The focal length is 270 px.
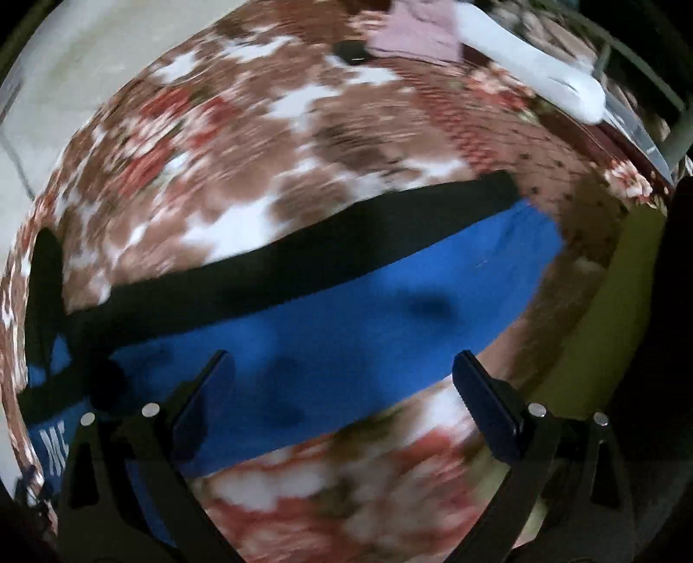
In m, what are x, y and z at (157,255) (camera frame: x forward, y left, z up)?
(0.279, 0.244, 0.031)

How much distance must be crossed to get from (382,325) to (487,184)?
7.92 inches

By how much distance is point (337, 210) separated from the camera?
27.8cm

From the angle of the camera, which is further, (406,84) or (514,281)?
(406,84)

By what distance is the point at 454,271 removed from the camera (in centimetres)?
22.4

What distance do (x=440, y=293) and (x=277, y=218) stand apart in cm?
18.6

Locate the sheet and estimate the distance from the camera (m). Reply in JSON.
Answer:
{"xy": [260, 143], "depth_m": 0.326}

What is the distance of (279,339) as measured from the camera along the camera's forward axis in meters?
0.222

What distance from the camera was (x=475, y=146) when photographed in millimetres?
299

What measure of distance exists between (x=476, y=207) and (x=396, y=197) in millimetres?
87

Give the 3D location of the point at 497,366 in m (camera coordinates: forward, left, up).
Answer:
(0.201, -0.134, -0.078)

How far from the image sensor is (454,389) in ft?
0.666

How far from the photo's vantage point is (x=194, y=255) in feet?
0.899

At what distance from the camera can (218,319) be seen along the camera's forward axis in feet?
0.766

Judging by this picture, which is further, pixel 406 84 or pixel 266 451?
pixel 406 84

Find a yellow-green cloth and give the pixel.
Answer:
(607, 312)

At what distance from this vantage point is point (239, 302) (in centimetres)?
24.0

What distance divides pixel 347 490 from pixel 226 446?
11.5 centimetres

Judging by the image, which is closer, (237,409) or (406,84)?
(237,409)
